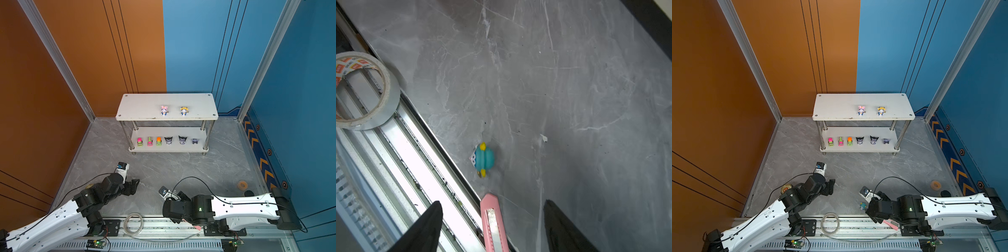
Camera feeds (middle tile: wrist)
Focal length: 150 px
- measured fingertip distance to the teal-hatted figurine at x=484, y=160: 6.9 centimetres
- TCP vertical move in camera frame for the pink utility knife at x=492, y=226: down
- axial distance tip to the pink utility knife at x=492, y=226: 5.3 centimetres
